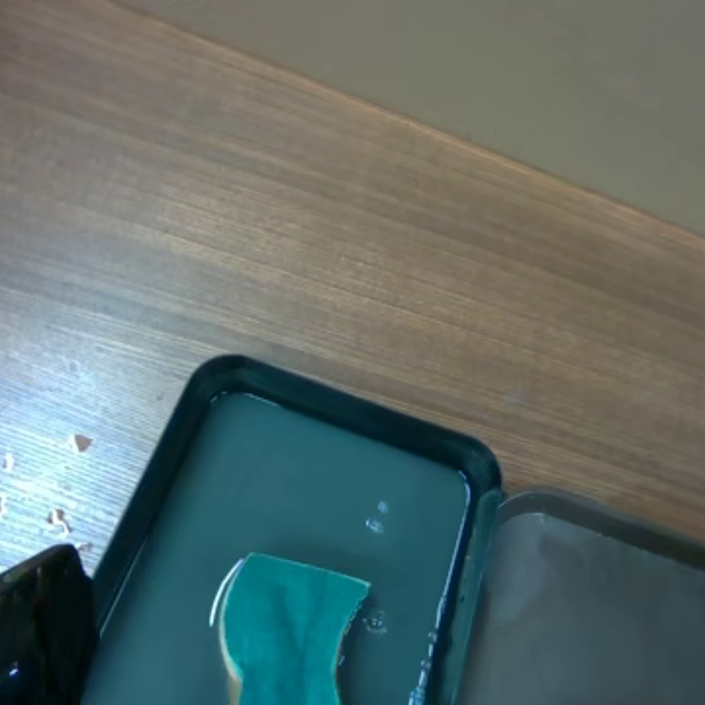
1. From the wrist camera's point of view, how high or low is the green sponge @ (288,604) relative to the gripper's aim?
down by 188 mm
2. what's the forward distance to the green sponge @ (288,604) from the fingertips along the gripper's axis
approx. 166 mm
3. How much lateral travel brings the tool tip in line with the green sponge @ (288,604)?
left by 62 mm
